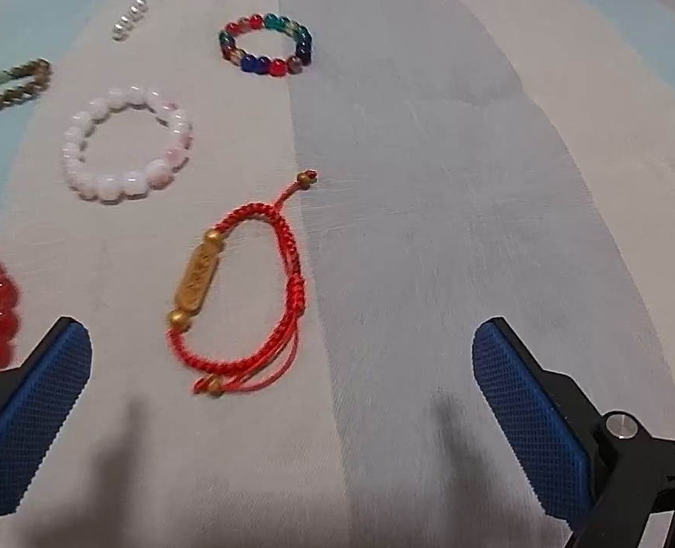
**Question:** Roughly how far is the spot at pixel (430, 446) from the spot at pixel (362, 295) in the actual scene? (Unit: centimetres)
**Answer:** 6.3

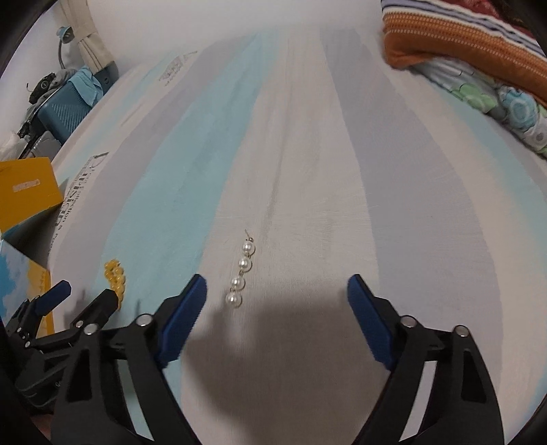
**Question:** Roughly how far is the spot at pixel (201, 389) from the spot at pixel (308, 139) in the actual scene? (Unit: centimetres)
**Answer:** 28.6

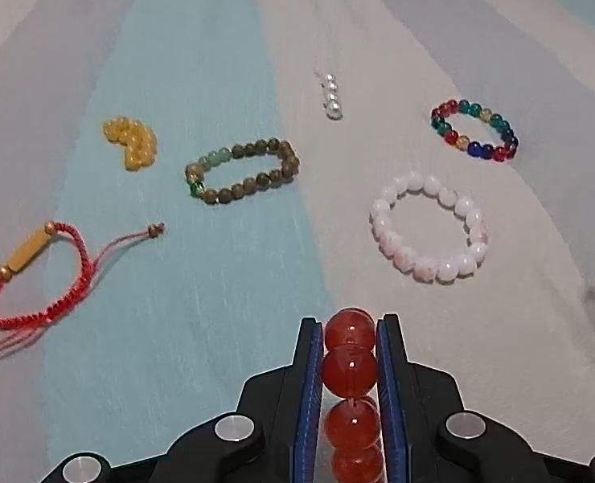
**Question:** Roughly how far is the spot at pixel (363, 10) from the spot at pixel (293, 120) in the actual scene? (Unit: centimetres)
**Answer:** 24.7

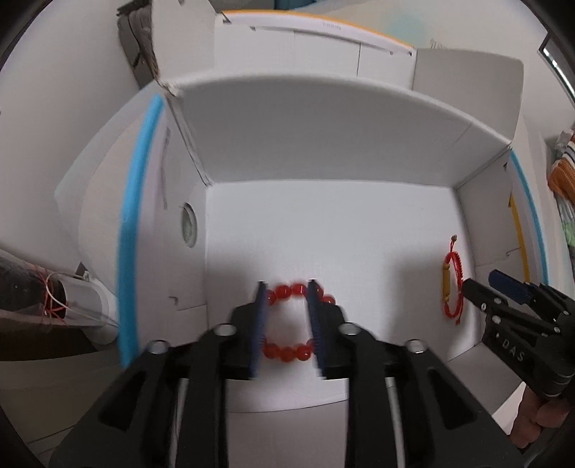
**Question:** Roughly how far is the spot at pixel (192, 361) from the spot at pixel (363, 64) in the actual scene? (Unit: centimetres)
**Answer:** 41.2

